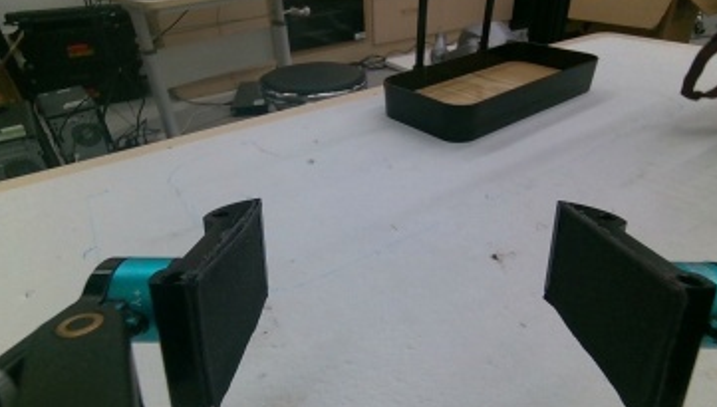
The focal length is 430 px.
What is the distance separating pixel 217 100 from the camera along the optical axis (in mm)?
2377

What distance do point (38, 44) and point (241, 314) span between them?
266.6 cm

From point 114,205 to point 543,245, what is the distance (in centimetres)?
26.4

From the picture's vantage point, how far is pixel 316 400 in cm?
15.7

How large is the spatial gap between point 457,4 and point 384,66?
2.066 feet

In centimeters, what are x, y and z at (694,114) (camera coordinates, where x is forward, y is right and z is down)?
(35.8, 28.4, -7.6)

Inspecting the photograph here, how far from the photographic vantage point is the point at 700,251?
0.213m

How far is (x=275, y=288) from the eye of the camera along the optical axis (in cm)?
20.7

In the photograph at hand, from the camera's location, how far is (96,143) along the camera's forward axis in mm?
1458

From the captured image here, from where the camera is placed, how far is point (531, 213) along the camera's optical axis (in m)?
0.248

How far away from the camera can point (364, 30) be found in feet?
8.917

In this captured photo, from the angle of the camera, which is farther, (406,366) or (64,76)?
(64,76)

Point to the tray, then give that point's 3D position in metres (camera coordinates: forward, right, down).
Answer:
(481, 116), at (0.328, 0.094, -0.067)

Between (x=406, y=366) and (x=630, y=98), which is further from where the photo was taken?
(x=630, y=98)

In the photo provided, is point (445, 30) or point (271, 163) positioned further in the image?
point (445, 30)

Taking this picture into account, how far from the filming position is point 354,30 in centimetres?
270.3

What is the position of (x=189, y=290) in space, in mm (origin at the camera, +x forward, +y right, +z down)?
(68, -26, 14)

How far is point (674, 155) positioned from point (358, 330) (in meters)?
0.265
